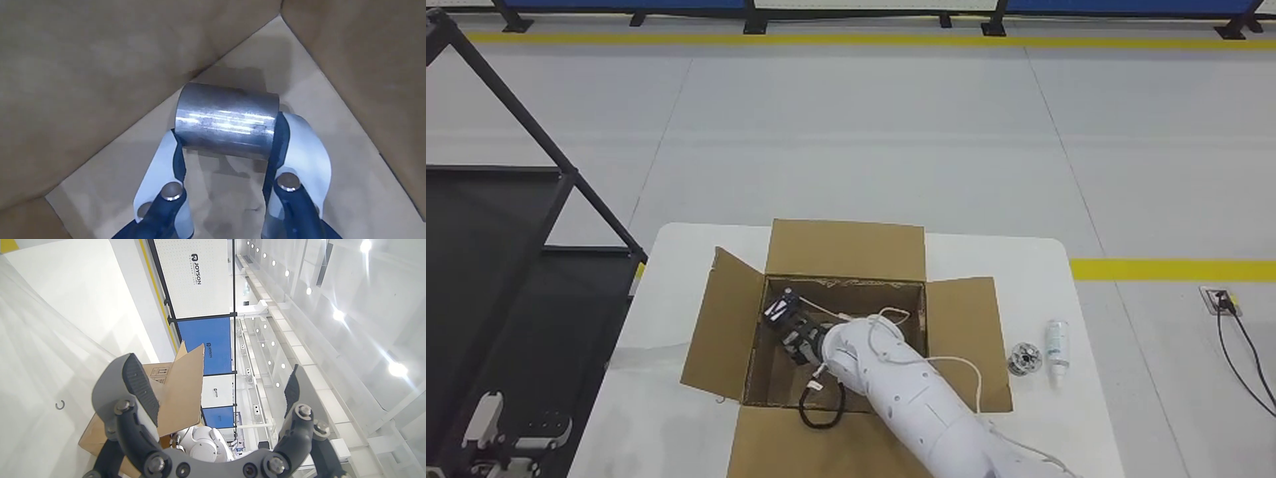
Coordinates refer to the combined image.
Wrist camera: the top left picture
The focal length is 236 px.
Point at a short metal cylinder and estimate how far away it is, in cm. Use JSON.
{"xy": [226, 124], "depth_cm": 12.4}
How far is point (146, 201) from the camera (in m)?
0.088
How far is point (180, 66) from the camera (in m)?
0.130
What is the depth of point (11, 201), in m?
0.138
